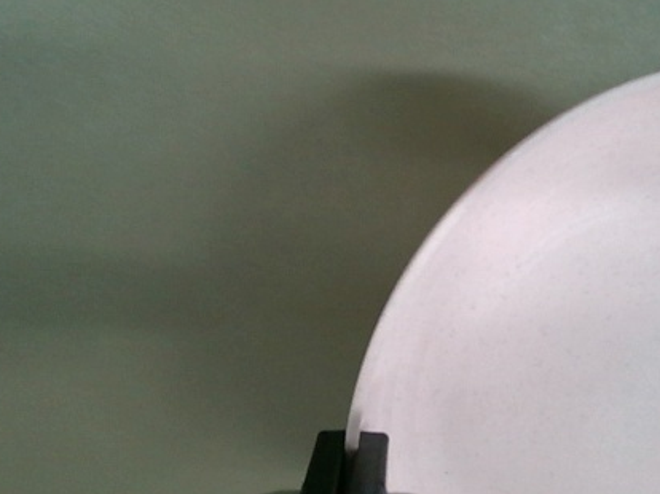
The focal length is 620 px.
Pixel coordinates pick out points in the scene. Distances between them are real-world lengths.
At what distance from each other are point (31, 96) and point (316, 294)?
146mm

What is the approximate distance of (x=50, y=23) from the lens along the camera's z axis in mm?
258

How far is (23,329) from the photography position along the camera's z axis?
11.75 inches

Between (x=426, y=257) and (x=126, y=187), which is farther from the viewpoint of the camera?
(x=126, y=187)

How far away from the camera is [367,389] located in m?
0.161

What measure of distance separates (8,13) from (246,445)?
0.220m

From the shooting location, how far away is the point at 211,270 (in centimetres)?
29.1

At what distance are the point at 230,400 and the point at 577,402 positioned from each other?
0.587 ft

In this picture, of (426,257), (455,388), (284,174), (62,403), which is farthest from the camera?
(62,403)

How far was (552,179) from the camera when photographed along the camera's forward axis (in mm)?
159

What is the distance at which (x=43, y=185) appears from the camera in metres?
0.278

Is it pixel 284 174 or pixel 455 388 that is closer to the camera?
pixel 455 388

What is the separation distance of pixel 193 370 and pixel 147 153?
0.106 m

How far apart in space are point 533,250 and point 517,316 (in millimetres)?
21

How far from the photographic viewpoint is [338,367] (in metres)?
0.306

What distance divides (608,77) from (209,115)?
0.575 feet

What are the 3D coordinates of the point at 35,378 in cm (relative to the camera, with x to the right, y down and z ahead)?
(-14.0, 6.3, 30.6)

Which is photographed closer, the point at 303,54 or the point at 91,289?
the point at 303,54

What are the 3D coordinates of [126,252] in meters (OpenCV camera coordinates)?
(-0.091, 0.003, 0.288)

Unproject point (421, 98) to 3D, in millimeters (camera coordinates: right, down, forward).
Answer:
(40, -65, 267)

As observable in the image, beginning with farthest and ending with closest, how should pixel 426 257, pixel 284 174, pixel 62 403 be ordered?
pixel 62 403
pixel 284 174
pixel 426 257

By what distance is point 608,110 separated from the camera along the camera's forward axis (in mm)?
148

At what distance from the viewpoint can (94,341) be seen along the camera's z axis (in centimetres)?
30.1
